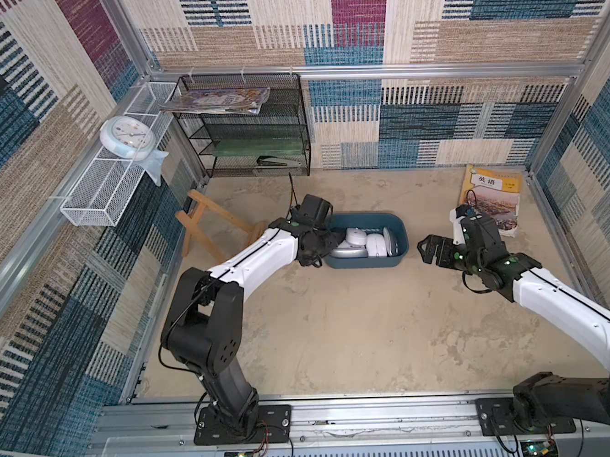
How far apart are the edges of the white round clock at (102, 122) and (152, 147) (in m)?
0.10
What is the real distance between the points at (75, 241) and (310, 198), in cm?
48.3
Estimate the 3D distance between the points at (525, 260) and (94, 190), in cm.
86.3
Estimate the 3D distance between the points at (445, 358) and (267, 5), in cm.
94.8
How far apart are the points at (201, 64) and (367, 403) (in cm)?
95.8
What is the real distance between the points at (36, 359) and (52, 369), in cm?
5.0
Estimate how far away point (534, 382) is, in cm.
66.2
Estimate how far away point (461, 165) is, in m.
1.25
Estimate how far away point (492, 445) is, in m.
0.72
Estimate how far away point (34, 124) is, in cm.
61.6
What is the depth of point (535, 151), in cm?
119.8
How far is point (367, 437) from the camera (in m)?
0.74
